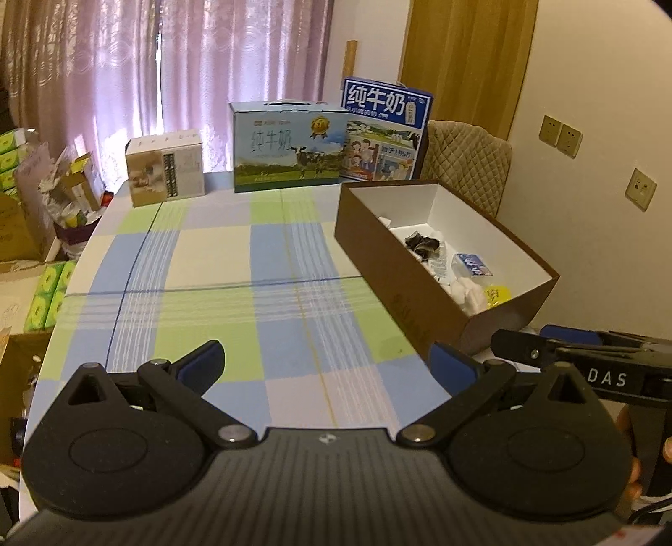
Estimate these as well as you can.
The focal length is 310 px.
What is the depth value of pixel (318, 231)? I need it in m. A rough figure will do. ~0.63 meters.
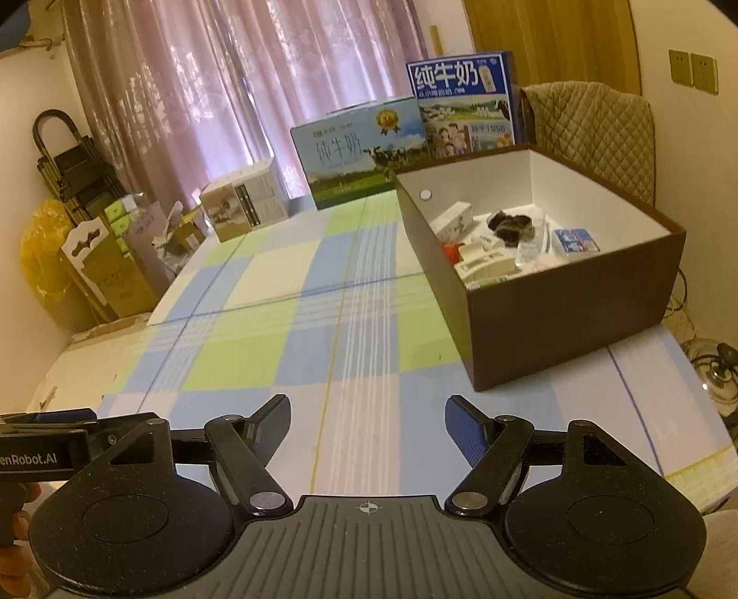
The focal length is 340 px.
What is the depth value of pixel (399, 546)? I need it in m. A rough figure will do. ~0.05 meters.
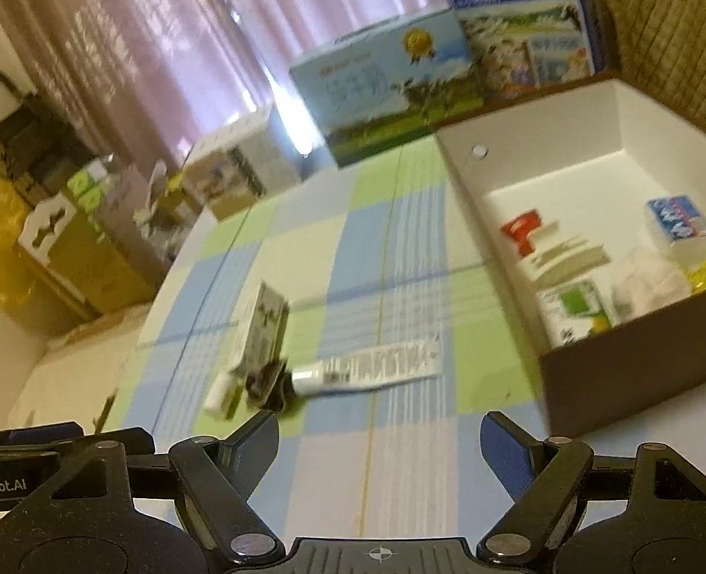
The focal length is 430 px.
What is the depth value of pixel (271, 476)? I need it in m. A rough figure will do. ~0.36 meters.
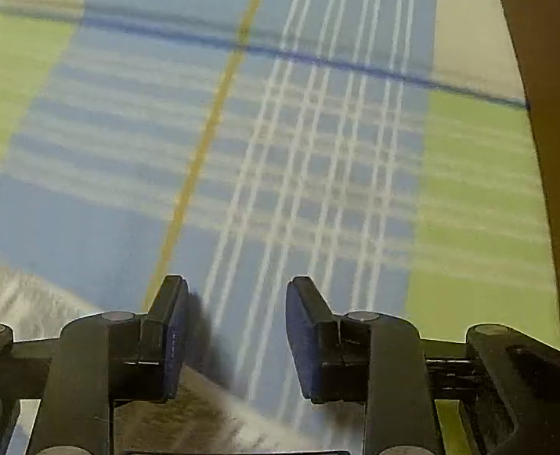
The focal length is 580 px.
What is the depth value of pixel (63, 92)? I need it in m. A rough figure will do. ~0.20 meters.
